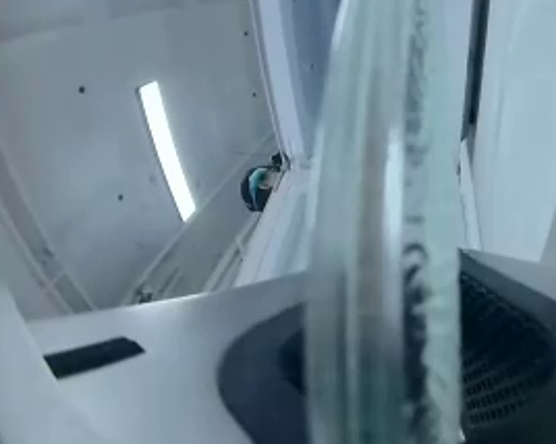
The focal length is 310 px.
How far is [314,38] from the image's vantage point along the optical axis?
432mm

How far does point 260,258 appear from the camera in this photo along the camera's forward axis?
364 mm

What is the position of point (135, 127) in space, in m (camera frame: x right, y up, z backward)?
(-1.129, 0.644, -2.534)

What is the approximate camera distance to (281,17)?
0.297m

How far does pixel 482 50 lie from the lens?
0.247 meters

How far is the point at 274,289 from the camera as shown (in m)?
0.093

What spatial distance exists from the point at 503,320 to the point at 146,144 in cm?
289.1

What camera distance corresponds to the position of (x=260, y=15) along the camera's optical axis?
0.302 metres

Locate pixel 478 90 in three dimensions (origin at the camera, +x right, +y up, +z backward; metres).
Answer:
(0.219, 0.142, -0.284)

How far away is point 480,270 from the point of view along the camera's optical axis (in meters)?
0.080

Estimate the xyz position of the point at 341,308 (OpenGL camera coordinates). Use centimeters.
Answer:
(1.5, -2.3, -8.7)

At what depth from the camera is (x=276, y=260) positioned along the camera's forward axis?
356 millimetres

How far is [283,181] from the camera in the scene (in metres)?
0.421
